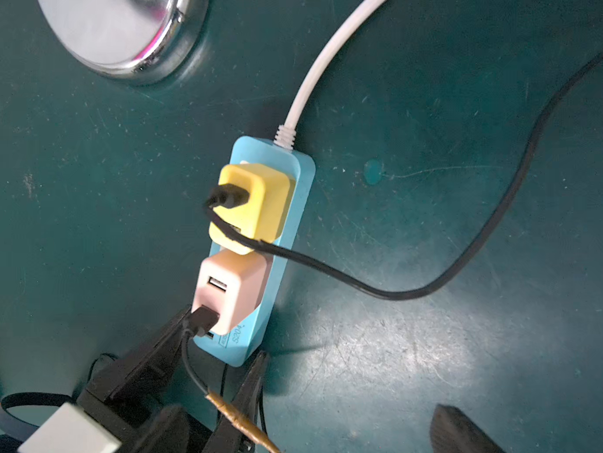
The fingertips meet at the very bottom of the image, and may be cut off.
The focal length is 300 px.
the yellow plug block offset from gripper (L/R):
2.4 cm left
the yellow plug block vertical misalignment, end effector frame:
3.5 cm up
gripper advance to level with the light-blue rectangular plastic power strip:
11.8 cm
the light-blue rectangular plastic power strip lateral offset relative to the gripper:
5.4 cm left
